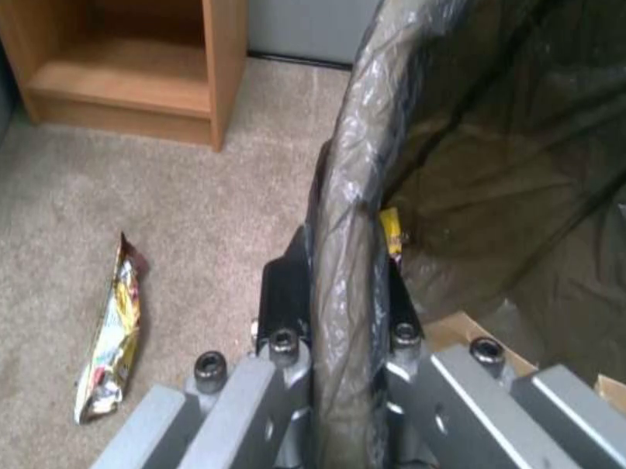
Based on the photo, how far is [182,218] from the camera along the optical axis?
0.679 m

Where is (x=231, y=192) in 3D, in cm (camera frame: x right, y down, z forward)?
(-15.6, -6.0, 72.8)

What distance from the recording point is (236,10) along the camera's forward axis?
2.603ft

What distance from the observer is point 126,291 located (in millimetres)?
566

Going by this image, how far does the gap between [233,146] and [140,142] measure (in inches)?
7.52

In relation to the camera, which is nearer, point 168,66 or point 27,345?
point 27,345

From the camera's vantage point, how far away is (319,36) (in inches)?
37.92

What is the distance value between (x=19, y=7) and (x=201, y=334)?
2.007 ft

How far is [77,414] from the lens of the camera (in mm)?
457

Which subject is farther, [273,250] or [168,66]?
[168,66]

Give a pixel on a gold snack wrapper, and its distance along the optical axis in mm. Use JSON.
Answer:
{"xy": [112, 326], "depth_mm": 529}

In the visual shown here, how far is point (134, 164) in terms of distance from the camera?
73.8cm

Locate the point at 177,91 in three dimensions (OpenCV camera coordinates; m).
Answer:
(-0.281, -0.222, 0.780)

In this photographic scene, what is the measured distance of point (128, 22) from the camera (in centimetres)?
91.1

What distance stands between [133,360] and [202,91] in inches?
17.80

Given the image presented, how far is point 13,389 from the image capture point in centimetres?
46.7

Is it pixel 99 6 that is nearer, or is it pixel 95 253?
pixel 95 253

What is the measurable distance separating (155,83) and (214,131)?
0.158 metres
